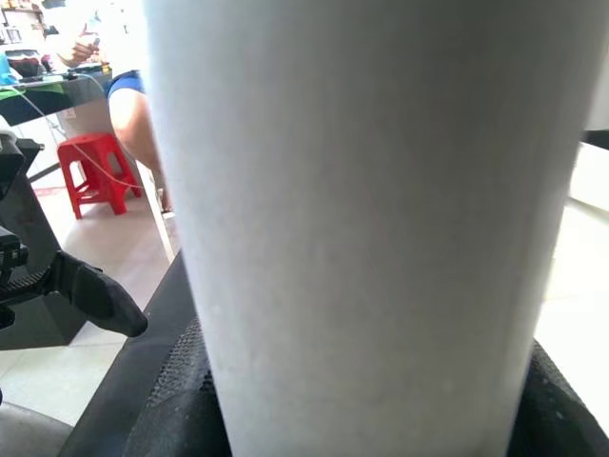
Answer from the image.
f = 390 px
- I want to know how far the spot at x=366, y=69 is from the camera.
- Roughly 41 mm from the viewpoint.
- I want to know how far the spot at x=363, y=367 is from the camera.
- Roughly 55 mm from the viewpoint.
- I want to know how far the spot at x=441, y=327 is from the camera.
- Roughly 53 mm from the viewpoint.
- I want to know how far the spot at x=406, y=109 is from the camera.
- Roughly 42 mm from the viewpoint.
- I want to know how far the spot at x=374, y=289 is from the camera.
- Roughly 50 mm from the viewpoint.
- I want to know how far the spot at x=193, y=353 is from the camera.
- Roughly 67 mm from the viewpoint.
